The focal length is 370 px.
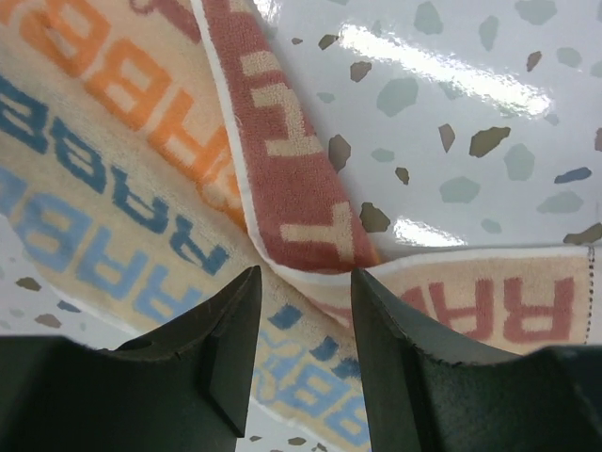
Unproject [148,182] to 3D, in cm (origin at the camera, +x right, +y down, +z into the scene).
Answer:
(-9.1, -2.8, 20.9)

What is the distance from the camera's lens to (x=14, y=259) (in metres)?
0.25

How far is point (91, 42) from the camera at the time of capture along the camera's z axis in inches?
7.48

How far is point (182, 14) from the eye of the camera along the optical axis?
0.18 m

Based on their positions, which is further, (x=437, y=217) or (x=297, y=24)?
(x=437, y=217)

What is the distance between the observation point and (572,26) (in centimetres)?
16.0

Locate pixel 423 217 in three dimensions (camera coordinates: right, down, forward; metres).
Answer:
(0.063, -0.007, 0.201)

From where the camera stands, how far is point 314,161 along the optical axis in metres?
0.19

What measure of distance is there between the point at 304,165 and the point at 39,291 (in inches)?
8.47

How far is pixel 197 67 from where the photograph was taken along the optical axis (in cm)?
18.9

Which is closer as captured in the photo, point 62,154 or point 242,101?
point 242,101

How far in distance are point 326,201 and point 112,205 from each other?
0.13m

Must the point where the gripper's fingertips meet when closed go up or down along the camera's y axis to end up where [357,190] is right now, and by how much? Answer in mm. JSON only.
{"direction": "up", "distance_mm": 40}

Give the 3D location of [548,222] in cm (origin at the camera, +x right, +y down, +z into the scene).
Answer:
(12.6, -0.5, 19.2)

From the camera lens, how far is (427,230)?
0.20 metres

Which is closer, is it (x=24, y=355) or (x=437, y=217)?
(x=24, y=355)

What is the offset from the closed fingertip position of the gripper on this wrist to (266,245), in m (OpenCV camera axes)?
(-0.022, -0.010, 0.060)

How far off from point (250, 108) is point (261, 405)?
0.20 meters

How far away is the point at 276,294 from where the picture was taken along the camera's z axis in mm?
211

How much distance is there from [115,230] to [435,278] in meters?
0.19

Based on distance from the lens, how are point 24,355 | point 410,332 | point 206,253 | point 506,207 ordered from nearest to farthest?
point 24,355 → point 410,332 → point 506,207 → point 206,253

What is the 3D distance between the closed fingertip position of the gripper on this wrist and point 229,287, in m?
0.04

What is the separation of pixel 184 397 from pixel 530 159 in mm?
190

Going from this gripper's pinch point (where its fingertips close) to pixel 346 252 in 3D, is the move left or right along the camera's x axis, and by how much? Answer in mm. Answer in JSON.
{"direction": "right", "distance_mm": 22}

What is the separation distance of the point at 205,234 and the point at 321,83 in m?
0.10

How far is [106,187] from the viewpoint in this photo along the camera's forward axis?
8.49 inches

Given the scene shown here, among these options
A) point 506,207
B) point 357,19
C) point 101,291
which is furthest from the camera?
point 101,291
